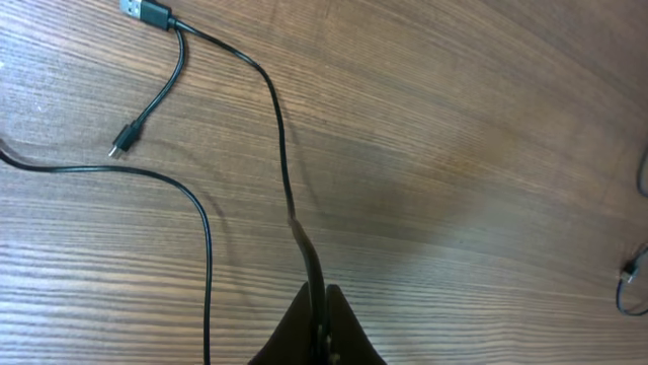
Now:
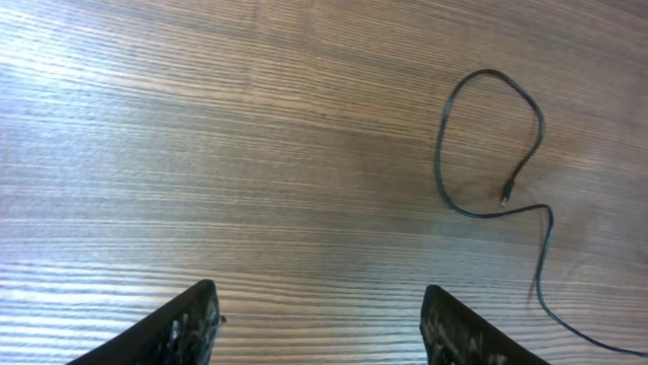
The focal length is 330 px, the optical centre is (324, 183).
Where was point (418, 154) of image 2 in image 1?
[402, 166]
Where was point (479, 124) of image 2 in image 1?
[455, 144]
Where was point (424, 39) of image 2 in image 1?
[420, 62]
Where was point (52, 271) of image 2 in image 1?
[31, 254]
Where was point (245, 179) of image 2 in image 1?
[244, 175]
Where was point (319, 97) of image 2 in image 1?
[322, 104]
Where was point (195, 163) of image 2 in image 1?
[197, 155]
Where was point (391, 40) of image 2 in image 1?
[392, 59]
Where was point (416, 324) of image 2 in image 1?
hidden
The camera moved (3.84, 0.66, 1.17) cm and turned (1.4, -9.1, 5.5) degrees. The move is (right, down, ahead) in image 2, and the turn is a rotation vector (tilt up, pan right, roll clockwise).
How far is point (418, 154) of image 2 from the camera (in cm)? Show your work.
Same point in image 1: (402, 166)
Lens distortion: small
Without the rotation = (402, 166) rotated by (-1.4, 9.1, -5.5) degrees = (458, 163)
Shift in x = 458 − 418 = 40 px
Pixels from centre = 458 − 324 = 134 px
Depth = (focal length × move right − pixels from centre × move ahead) ÷ shift = (330 × 3.84 − 134 × 1.17) ÷ 40 = (1267.2 − 156.78) ÷ 40 = 1110.42 ÷ 40 = 27.8 cm
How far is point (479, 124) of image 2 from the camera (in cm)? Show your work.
Same point in image 1: (455, 144)
Lens distortion: small
Without the rotation = (455, 144) rotated by (-1.4, 9.1, -5.5) degrees = (515, 133)
Shift in x = 515 − 479 = 36 px
Pixels from centre = 515 − 324 = 191 px
Depth = (focal length × move right − pixels from centre × move ahead) ÷ shift = (330 × 3.84 − 191 × 1.17) ÷ 36 = (1267.2 − 223.47) ÷ 36 = 1043.73 ÷ 36 = 29.0 cm
